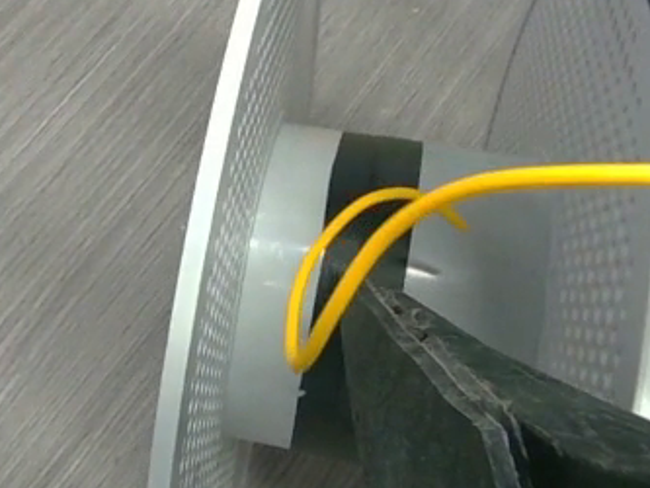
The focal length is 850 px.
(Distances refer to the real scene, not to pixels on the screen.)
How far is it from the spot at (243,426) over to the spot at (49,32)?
258 mm

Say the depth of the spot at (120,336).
312 mm

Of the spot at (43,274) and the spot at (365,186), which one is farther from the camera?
The spot at (43,274)

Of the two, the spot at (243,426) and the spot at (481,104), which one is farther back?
The spot at (481,104)

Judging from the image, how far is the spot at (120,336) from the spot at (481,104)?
176 mm

